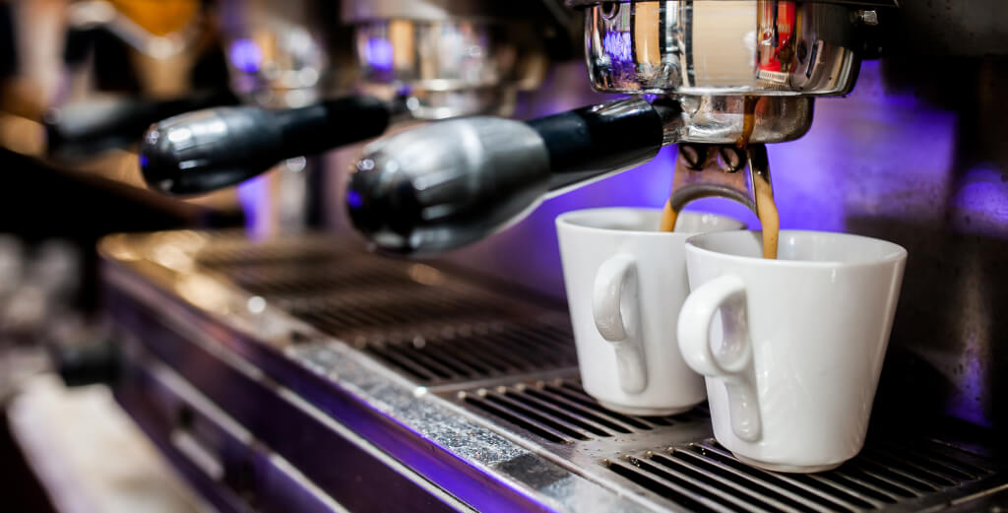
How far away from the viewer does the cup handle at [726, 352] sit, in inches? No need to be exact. Approx. 16 in.
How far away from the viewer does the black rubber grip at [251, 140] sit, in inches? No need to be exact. Approx. 19 in.
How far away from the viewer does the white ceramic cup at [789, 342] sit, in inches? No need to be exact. Approx. 16 in.
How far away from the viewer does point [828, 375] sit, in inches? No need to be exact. Approx. 16 in.
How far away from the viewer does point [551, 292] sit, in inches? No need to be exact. Approx. 27 in.
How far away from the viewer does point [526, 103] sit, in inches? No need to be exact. Approx. 27 in.
